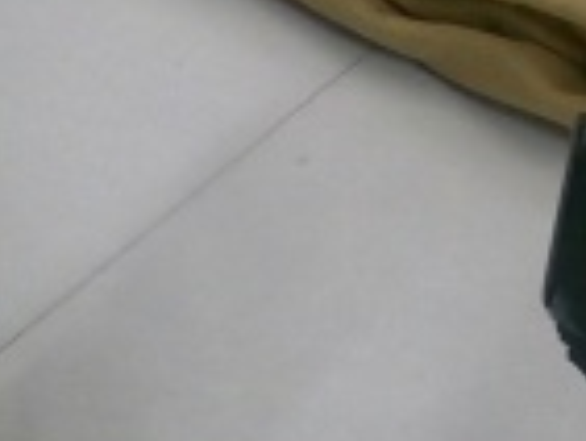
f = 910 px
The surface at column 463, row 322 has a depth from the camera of 16.5 cm.
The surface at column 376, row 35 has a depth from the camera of 18.7 cm.
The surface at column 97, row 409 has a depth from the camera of 13.7 cm.
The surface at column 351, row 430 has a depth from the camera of 14.9 cm.
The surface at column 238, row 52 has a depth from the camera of 17.7 cm.
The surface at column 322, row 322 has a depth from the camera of 15.6 cm.
